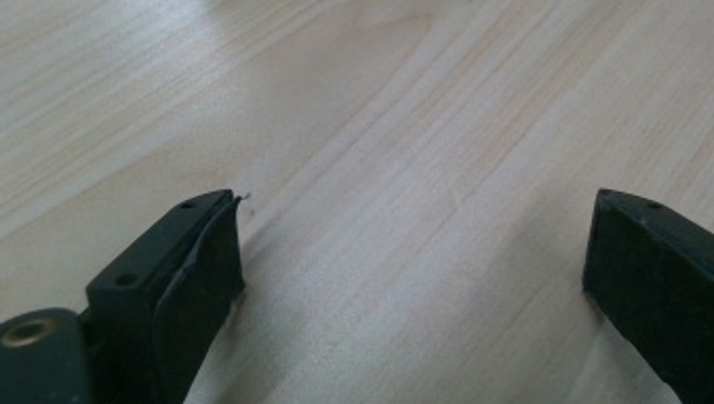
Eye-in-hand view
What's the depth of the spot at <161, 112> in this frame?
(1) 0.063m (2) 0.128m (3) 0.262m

(2) 0.128m

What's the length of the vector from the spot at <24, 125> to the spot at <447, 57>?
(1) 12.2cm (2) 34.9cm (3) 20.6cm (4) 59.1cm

(1) 12.2cm

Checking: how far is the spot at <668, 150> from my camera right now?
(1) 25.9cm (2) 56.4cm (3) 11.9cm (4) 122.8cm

(3) 11.9cm

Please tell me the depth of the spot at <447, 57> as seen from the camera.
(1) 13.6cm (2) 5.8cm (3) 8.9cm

(1) 13.6cm

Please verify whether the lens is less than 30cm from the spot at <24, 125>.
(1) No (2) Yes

(2) Yes

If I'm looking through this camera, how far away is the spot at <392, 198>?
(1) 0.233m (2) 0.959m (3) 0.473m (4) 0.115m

(4) 0.115m

